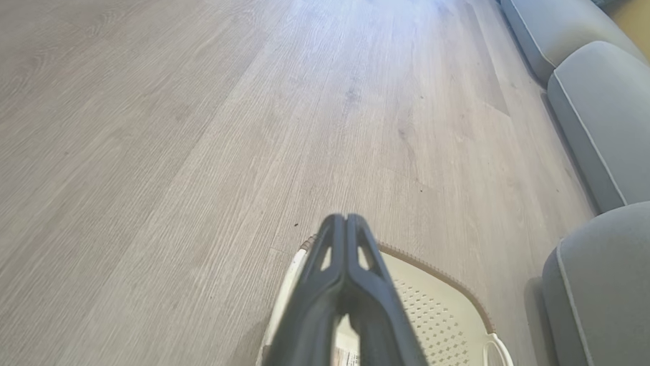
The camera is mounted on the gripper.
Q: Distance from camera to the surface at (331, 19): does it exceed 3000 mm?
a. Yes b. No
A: b. No
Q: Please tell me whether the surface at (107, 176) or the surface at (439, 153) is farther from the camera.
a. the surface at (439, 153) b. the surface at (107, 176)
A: a. the surface at (439, 153)
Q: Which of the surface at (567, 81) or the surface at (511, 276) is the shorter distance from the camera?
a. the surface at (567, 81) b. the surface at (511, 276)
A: b. the surface at (511, 276)
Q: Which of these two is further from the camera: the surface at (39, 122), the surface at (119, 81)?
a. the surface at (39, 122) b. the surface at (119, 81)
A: b. the surface at (119, 81)
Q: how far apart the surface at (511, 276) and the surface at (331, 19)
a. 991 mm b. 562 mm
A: a. 991 mm
